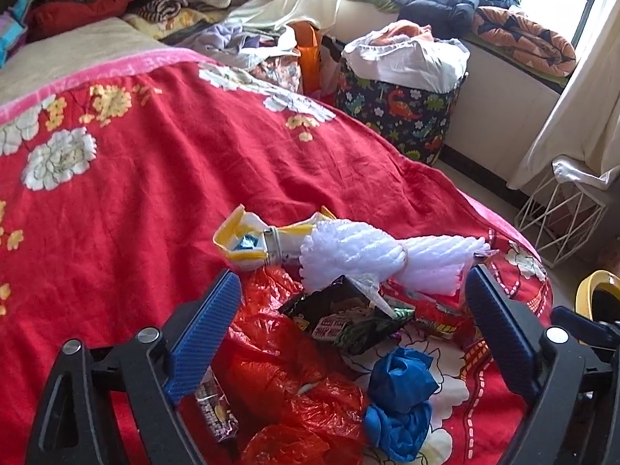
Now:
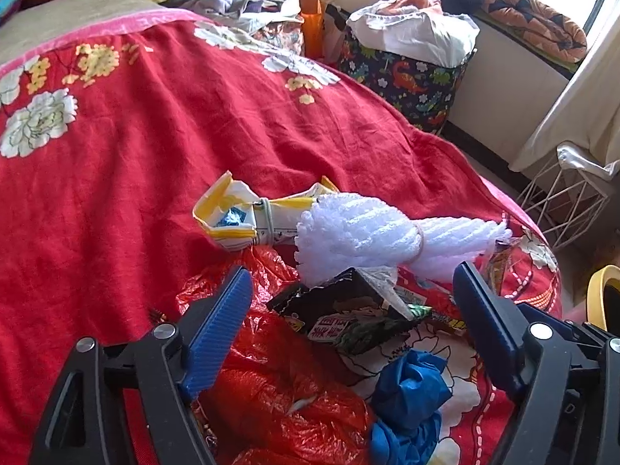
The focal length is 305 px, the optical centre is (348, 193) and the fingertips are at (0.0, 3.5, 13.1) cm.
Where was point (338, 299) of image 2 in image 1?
[333, 300]
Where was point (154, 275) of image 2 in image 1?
[182, 292]
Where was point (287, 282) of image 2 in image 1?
[294, 293]
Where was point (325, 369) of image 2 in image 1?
[327, 361]
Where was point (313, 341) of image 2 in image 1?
[317, 340]
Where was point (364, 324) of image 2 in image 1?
[358, 325]
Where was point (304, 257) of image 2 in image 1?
[307, 272]
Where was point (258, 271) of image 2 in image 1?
[269, 285]
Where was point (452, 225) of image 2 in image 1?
[433, 242]
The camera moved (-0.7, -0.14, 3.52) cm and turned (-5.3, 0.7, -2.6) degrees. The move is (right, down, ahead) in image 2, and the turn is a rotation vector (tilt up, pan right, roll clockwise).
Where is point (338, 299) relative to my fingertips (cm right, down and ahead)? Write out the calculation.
Same point in image 1: (333, 300)
Lens distortion: small
Corrected for the turn = (333, 300) rotated by (5.3, -0.7, 2.6) degrees = (326, 268)
Disparity in y = 268 − 299 = -31 px
Pixels from centre = 268 − 193 = 75 px
Depth = (focal length × move down − pixels from centre × move ahead) ÷ disparity = (305 × (-0.14) − 75 × 3.52) ÷ (-31) = (-42.7 − 264) ÷ (-31) = -306.7 ÷ (-31) = 9.9 cm
Right of the camera ≈ -0.3 cm
Down from the camera ≈ 3.6 cm
From the fingertips = (right, down, depth) − fingertips = (-0.3, 3.6, 9.9) − (0.0, 3.5, 13.1) = (-0.3, 0.1, -3.2) cm
If I closed now, would that point be between the fingertips? maybe
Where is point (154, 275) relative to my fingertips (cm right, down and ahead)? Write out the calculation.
Same point in image 1: (182, 292)
Lens distortion: too large to triangulate
Estimated depth ≈ 13.6 cm
Right of the camera ≈ -10.5 cm
Down from the camera ≈ 4.4 cm
From the fingertips = (right, down, depth) − fingertips = (-10.5, 4.4, 13.6) − (0.0, 3.5, 13.1) = (-10.5, 0.9, 0.5) cm
If I closed now, would that point be between the fingertips? no
